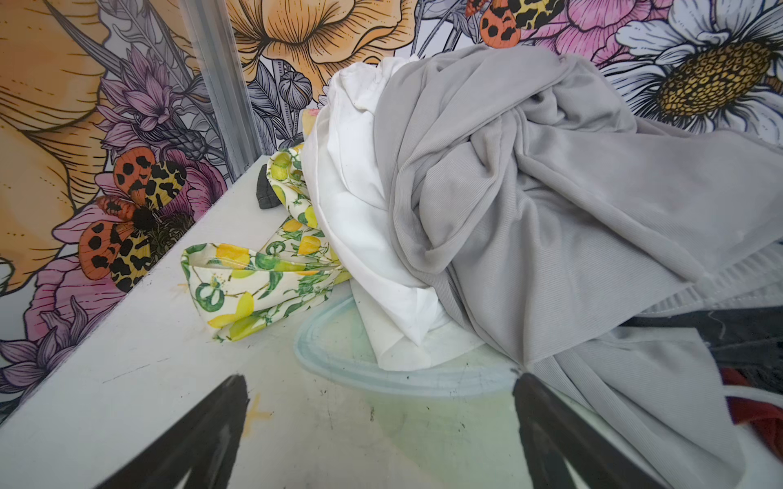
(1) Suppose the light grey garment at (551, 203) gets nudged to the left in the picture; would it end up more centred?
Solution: Yes
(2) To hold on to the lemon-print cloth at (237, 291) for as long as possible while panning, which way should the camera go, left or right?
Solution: Left
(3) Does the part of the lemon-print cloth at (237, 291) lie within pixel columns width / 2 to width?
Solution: No
